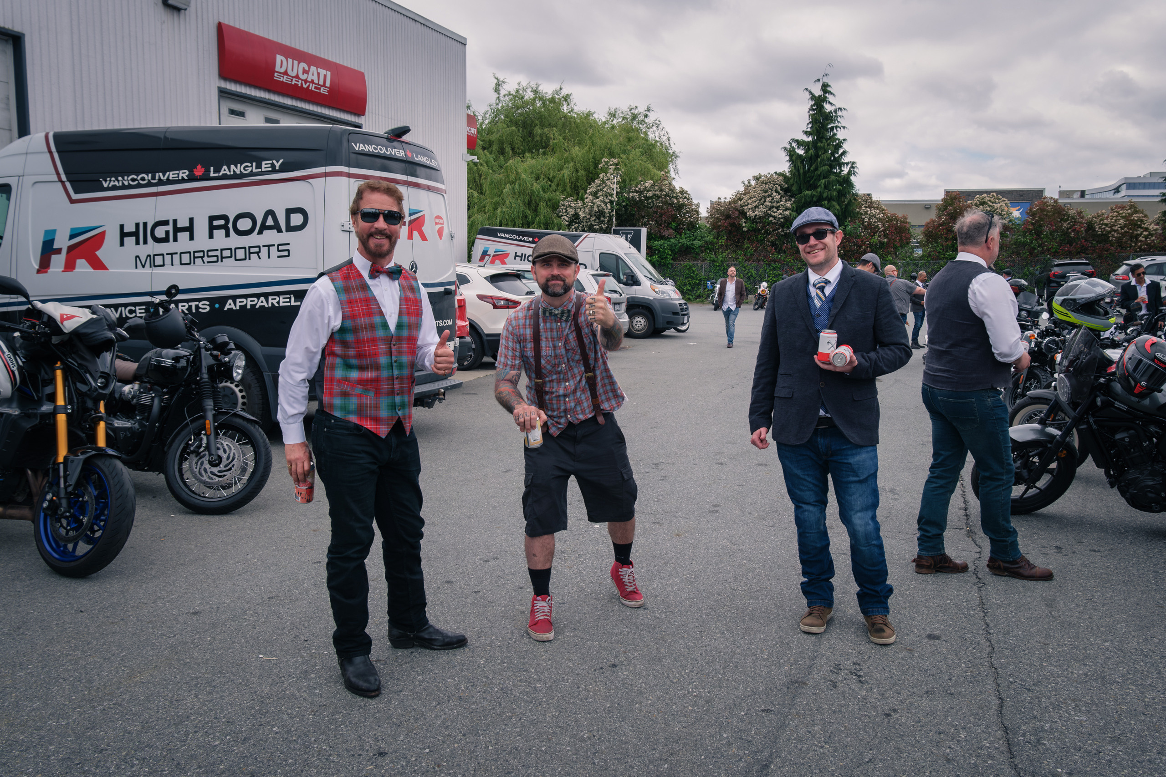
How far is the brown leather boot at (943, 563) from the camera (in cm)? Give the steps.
Edge pixels: (914, 564), (967, 562)
Physical size parallel to the image plane ≈ 26.5 cm
Apparent size = √((967 - 914)² + (564 - 562)²) = 53 px
Focal length ≈ 840 px
Depth = focal length × physical size / apparent size = 840 × 26.5 / 53 = 420.0 cm
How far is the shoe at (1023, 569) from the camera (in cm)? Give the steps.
Edge pixels: (987, 561), (1053, 573)
Physical size parallel to the image plane ≈ 33.7 cm
Apparent size = √((1053 - 987)² + (573 - 561)²) = 67 px
Depth = focal length × physical size / apparent size = 840 × 33.7 / 67 = 422.5 cm
